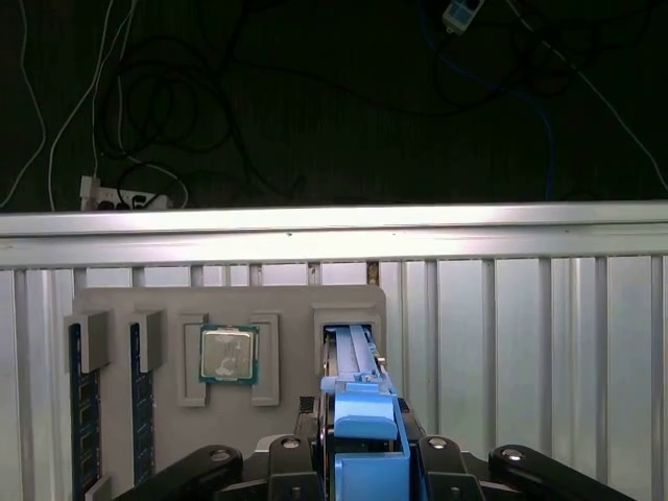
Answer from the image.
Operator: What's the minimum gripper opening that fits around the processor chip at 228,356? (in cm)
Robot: 3.6 cm.
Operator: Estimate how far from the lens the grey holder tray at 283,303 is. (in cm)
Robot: 27.1 cm.
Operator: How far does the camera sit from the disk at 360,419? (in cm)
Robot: 12.0 cm.
